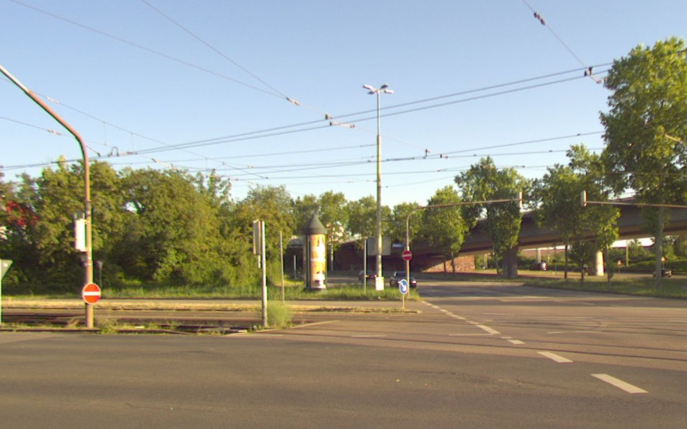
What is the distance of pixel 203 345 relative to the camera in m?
15.0

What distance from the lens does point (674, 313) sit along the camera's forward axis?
24.4 meters

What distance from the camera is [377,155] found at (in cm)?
4602

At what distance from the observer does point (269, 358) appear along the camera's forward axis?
39.5ft

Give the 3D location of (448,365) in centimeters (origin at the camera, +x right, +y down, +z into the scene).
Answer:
(175, 245, 1049)

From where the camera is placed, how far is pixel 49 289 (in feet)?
191

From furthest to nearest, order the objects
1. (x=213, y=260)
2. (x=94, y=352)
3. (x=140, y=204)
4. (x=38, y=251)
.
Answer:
(x=213, y=260)
(x=140, y=204)
(x=38, y=251)
(x=94, y=352)

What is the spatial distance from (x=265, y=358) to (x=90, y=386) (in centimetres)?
334

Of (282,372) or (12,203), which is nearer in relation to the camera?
(282,372)

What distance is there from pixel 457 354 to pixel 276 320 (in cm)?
1015

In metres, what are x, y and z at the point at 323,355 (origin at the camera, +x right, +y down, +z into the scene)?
(-0.36, 2.61, 12.17)

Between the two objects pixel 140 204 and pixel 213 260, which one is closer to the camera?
pixel 140 204

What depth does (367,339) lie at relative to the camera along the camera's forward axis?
51.7 ft

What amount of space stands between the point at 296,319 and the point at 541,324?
30.6 feet

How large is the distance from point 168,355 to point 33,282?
5080 cm

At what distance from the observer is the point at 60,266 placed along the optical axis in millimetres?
58601

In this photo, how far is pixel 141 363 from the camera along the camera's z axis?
12.0 metres

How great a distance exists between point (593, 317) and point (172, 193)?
44.5m

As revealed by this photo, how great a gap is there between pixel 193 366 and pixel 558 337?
339 inches

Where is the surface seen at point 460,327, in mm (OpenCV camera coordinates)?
(3524, 3282, 18855)

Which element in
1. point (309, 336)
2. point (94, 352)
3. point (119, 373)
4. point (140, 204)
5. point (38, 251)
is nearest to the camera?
point (119, 373)

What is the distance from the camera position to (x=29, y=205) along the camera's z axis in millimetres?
66724

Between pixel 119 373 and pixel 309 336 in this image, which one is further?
pixel 309 336
